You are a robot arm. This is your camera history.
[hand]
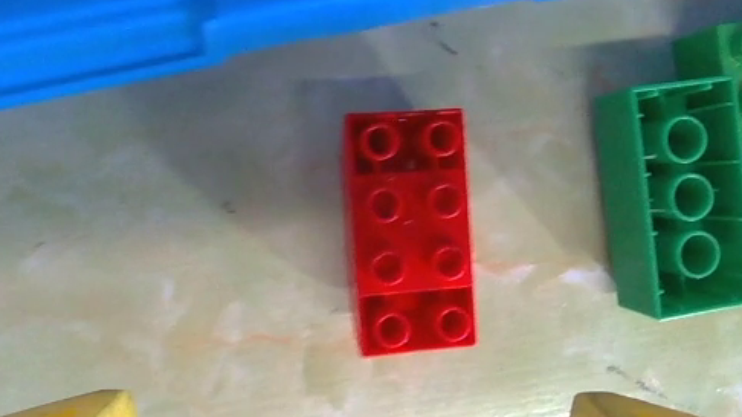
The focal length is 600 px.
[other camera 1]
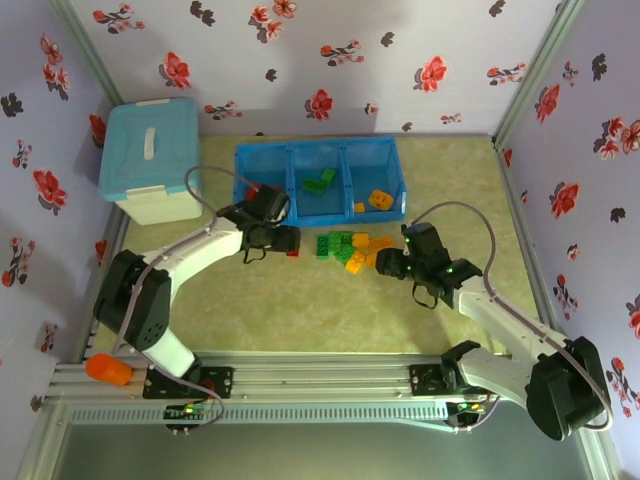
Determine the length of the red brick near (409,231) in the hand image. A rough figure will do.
About 6 cm
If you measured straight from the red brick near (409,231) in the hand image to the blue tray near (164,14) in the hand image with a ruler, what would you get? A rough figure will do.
About 8 cm
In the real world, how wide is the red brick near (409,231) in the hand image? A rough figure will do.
About 3 cm
